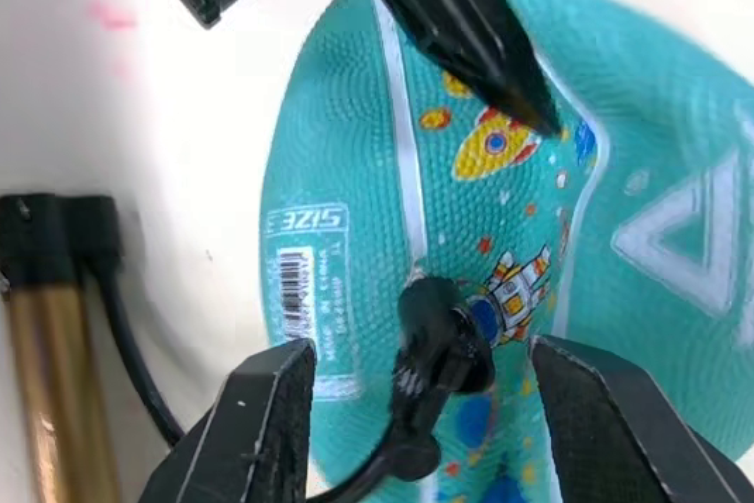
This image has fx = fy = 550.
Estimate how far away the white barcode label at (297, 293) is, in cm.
17.8
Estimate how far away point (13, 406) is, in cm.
23.2
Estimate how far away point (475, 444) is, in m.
0.152
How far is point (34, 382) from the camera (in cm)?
20.7
